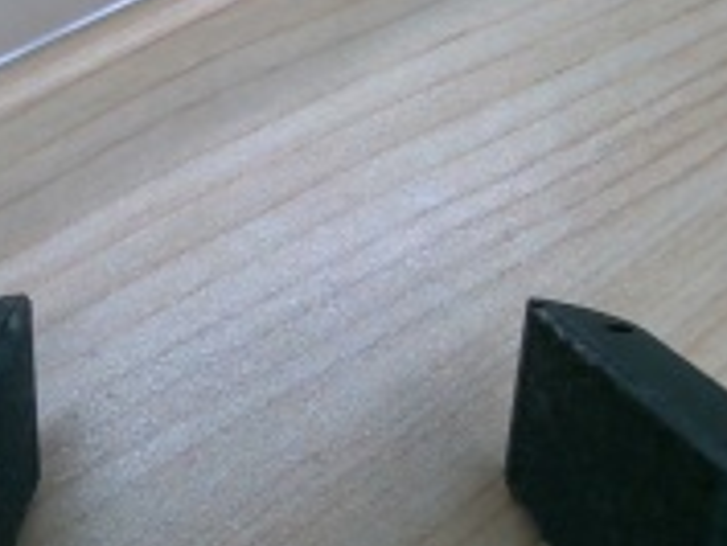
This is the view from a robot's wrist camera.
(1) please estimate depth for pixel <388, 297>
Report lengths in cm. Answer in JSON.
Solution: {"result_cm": 12.3}
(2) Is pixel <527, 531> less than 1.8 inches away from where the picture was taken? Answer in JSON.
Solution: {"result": false}
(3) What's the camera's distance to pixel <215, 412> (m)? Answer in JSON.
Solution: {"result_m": 0.109}
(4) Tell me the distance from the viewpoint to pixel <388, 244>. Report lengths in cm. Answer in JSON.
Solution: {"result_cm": 12.7}
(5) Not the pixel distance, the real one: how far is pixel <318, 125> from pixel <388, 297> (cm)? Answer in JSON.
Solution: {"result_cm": 3.1}
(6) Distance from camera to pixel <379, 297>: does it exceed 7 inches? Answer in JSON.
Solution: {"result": false}
